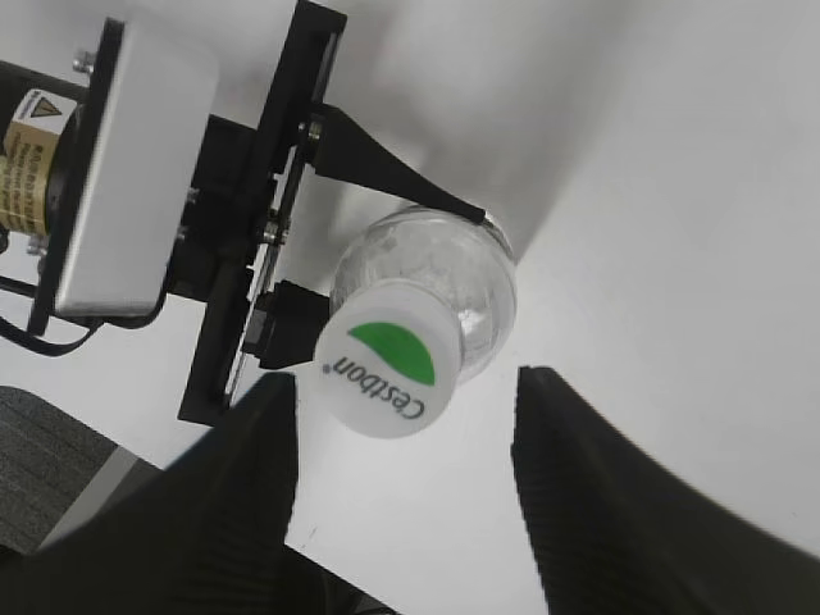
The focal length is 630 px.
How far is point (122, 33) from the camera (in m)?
0.130
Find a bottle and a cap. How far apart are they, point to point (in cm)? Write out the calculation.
Bottle: pixel (423, 297), depth ≈ 13.0 cm
Cap: pixel (388, 355), depth ≈ 12.5 cm
Gap across the image ≈ 1.3 cm
Depth gap = 13.0 - 12.5 = 0.5 cm
Straight-line distance = √(gap across the image² + depth gap²) = √(1.3² + 0.5²) = 1.4 cm
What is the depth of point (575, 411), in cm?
9.8
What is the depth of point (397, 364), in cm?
12.5
